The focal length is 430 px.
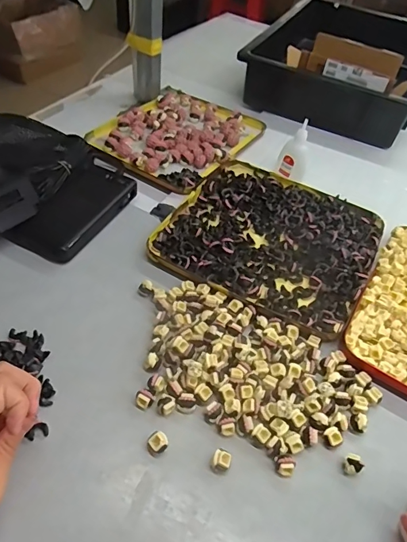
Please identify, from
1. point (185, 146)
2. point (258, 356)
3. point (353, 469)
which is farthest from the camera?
point (185, 146)

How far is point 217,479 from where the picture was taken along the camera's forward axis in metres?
0.342

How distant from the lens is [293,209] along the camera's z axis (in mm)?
568

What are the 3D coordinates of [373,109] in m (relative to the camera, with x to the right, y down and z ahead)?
(0.278, -0.263, 0.696)

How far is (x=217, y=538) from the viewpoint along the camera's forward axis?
315 mm

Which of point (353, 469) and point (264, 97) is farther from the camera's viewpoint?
point (264, 97)

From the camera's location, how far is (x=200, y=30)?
1.041 metres

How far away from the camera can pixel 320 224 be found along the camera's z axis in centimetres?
54.7

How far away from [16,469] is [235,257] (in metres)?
0.300

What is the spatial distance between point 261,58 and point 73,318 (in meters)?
0.560

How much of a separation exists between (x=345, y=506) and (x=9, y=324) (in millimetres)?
340

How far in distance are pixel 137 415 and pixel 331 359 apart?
193 millimetres

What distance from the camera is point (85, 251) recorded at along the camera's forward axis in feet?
1.630

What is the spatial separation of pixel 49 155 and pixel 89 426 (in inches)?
14.50

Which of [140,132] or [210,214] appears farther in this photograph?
[140,132]

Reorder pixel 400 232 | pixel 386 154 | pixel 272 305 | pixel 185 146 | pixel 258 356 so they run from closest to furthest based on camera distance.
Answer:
1. pixel 258 356
2. pixel 272 305
3. pixel 400 232
4. pixel 185 146
5. pixel 386 154

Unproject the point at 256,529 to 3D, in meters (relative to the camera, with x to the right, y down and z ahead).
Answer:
(0.040, 0.195, 0.322)

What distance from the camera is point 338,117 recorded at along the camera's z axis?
28.38 inches

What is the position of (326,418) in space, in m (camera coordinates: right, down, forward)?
(0.107, 0.129, 0.373)

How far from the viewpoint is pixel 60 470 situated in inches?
13.25

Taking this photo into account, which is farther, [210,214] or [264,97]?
[264,97]

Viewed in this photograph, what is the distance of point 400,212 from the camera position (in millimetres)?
620

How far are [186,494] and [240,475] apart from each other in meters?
0.046
